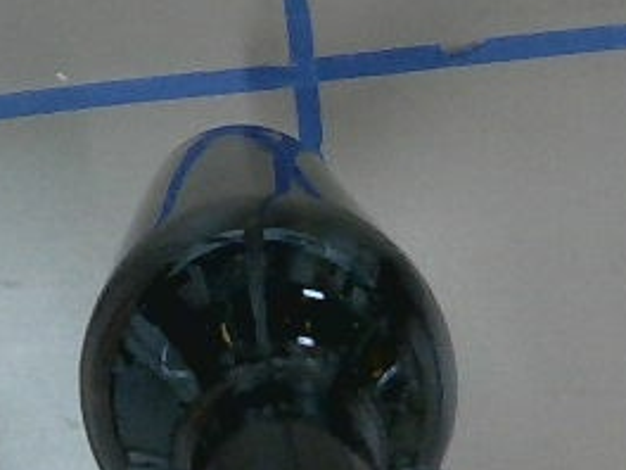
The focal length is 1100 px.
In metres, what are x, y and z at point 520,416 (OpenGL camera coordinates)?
(0.083, -0.073, -0.462)

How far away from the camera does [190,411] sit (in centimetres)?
19.3

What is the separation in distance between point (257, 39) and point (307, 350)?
0.831 ft

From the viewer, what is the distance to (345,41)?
0.430 metres

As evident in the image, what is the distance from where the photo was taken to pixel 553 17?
0.430 meters

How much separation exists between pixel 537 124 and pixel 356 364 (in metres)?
0.260

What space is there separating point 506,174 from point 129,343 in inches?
10.38

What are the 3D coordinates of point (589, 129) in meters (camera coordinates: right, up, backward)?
(0.108, 0.042, -0.439)

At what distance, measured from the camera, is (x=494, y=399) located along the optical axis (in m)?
0.460

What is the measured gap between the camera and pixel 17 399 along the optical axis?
1.499 ft

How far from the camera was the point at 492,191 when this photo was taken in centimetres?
44.3

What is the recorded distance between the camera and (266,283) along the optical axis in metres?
0.203

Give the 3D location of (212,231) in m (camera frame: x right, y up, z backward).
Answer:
(-0.019, 0.001, -0.211)

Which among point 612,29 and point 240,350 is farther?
point 612,29

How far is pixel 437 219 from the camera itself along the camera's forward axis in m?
0.445

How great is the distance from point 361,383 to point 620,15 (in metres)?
0.281

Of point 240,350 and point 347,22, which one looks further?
point 347,22

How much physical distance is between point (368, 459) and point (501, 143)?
286mm

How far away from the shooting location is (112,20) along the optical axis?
42.7cm

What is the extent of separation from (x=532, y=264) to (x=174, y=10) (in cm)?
17.5
